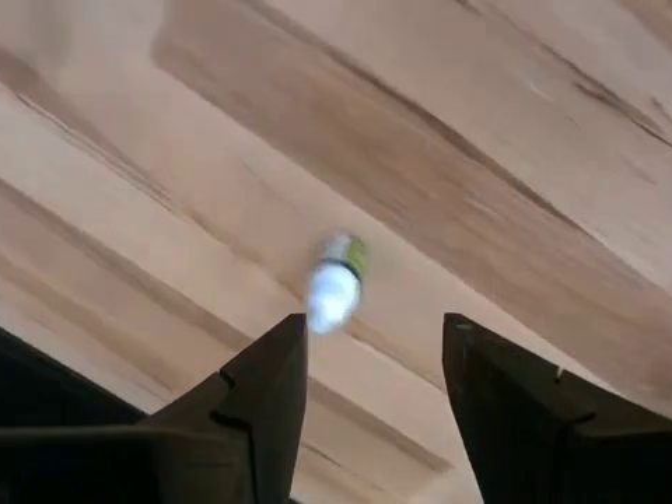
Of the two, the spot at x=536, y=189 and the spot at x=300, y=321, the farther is the spot at x=536, y=189.
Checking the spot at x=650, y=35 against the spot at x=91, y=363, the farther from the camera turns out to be the spot at x=91, y=363.
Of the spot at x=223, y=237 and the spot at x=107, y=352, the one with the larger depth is the spot at x=107, y=352.
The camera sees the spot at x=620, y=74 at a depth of 13.9cm.
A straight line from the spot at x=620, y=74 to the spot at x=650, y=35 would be 1.2cm long.
